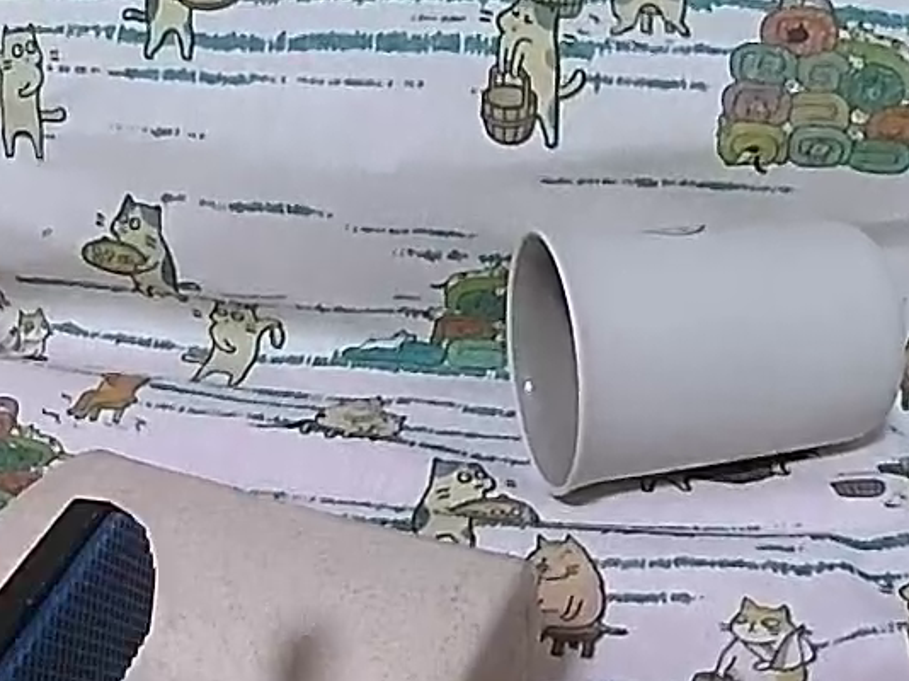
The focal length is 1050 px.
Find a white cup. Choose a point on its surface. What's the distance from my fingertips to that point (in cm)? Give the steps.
Where the fingertips would meet: pixel (598, 495), depth ≈ 12.9 cm
White cup: pixel (715, 344), depth ≈ 29.5 cm
Forward = object depth − fingertip depth = 29.5 − 12.9 = 16.6 cm
Right of the fingertips ≈ 3.5 cm
Down from the fingertips ≈ 0.3 cm
Straight-line distance = √(forward² + right² + down²) = √(16.6² + 3.5² + 0.3²) = 17.0 cm
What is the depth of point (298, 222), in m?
0.36
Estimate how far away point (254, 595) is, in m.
0.17
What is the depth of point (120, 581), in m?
0.10
